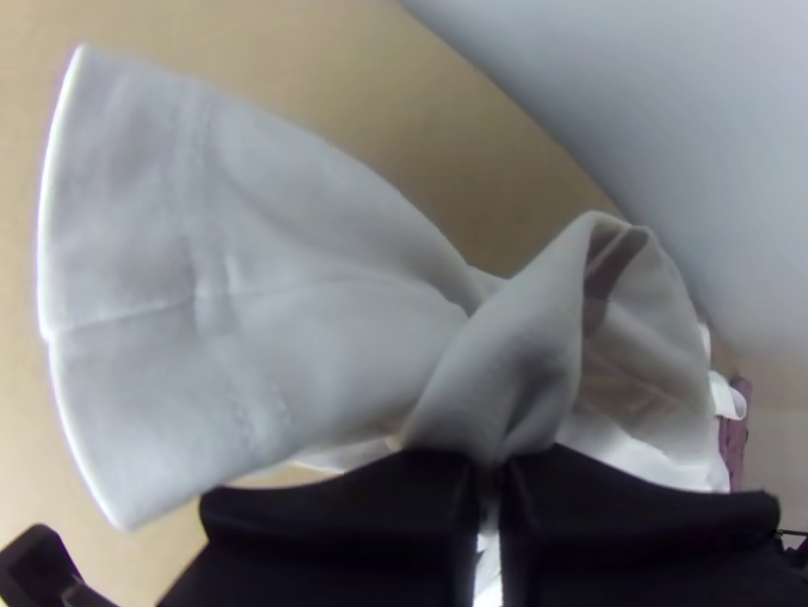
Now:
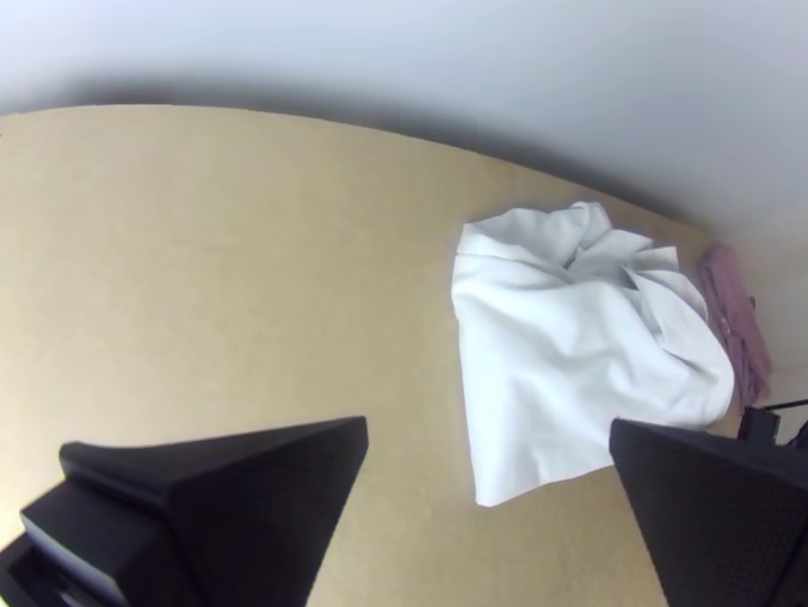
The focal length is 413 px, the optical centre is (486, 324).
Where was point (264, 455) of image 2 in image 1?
on the gripper
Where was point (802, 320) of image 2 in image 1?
[750, 447]
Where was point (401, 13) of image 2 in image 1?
[652, 57]
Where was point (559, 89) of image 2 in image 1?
[712, 196]
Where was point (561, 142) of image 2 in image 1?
[672, 236]
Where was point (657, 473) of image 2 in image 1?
on the gripper
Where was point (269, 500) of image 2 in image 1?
on the gripper
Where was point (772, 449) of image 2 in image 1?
on the gripper
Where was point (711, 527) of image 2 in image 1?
on the gripper
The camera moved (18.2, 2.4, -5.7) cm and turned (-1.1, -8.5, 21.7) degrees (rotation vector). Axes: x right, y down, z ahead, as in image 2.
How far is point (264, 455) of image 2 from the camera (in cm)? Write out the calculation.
Same point in image 1: it moves with the camera, so can't triangulate
Depth ≈ 5.9 cm
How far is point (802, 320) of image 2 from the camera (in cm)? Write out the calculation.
Same point in image 1: (750, 447)
Lens distortion: too large to triangulate
Depth ≈ 155.4 cm
